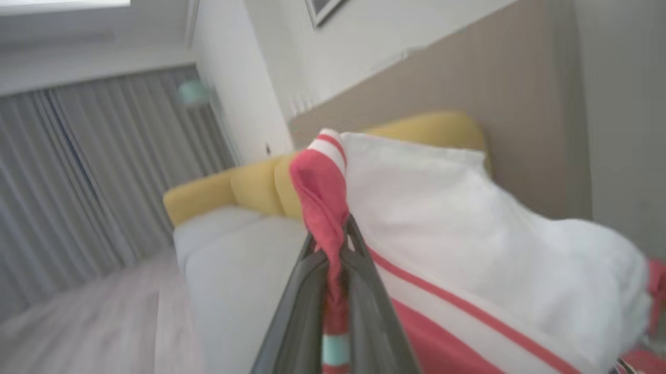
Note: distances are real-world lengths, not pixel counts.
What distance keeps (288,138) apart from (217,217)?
2.751ft

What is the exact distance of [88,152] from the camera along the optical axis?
8.731ft

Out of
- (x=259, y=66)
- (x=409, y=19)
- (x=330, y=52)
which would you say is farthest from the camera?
(x=259, y=66)

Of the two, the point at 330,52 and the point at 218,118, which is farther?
the point at 218,118

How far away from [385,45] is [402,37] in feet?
0.344

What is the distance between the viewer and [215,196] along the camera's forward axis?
2.509 m

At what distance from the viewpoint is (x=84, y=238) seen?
8.693 feet

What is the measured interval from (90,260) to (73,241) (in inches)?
10.52

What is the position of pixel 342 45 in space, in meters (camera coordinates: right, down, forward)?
(0.055, -0.898, 1.482)

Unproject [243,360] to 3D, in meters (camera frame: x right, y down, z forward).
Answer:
(-0.178, 0.322, 0.491)

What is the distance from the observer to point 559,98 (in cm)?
61.7

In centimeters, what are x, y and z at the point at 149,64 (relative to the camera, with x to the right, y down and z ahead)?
(-219.1, -158.8, 292.1)

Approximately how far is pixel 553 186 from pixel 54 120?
405.0 cm

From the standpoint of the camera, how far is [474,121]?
759 mm

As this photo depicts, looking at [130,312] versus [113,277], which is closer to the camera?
[130,312]

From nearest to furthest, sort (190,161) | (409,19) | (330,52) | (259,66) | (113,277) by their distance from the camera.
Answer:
1. (409,19)
2. (330,52)
3. (259,66)
4. (113,277)
5. (190,161)

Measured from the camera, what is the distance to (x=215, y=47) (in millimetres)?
2412

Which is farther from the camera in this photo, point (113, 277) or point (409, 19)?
point (113, 277)

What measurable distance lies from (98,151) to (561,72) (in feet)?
12.523

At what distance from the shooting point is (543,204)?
729 millimetres

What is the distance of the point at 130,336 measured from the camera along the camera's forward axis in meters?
1.354

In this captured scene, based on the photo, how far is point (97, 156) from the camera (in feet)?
8.868

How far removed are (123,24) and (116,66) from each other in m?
0.459
